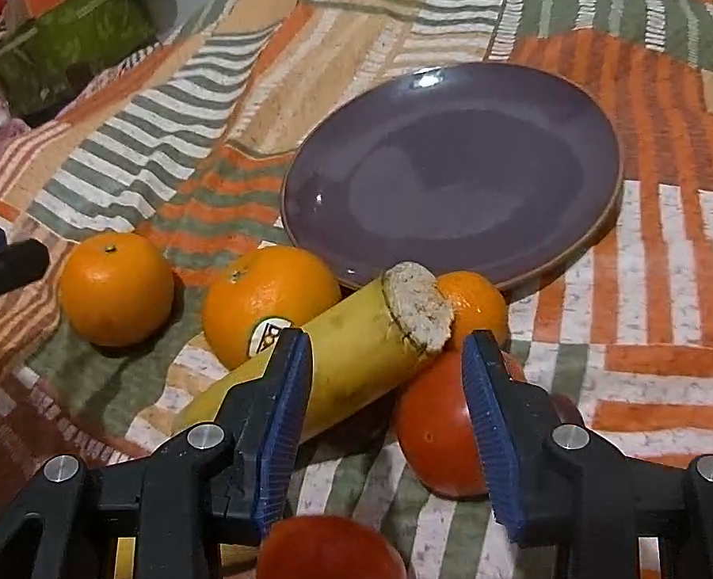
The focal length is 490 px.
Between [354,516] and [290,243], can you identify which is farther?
[290,243]

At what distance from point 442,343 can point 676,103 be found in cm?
29.2

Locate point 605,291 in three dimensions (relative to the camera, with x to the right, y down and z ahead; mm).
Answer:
(107, 3, 192)

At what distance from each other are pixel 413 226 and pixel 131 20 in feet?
5.217

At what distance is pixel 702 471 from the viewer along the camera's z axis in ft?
0.201

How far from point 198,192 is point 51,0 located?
1336 mm

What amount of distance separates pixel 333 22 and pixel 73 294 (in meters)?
0.331

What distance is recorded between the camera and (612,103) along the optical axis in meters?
0.293

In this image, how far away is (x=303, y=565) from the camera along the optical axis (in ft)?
0.405

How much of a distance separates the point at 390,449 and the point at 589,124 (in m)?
0.203

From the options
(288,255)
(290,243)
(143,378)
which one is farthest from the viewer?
(290,243)

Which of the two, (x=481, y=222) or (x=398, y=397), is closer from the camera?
(x=398, y=397)

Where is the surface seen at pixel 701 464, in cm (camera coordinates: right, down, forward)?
(5.6, 3.1, 6.3)

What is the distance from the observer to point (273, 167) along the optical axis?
0.310 meters

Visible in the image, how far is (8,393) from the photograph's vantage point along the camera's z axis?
0.742 ft

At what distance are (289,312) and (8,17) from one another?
1573mm

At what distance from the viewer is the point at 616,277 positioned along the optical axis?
0.635ft

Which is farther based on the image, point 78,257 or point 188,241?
point 188,241

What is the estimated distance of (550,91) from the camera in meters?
0.270

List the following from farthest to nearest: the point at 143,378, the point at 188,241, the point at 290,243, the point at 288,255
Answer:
1. the point at 188,241
2. the point at 290,243
3. the point at 143,378
4. the point at 288,255

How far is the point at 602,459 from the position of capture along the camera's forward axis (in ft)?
0.222

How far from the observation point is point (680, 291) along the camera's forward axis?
0.176 metres

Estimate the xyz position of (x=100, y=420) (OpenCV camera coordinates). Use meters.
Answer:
(-0.127, 0.068, 0.214)
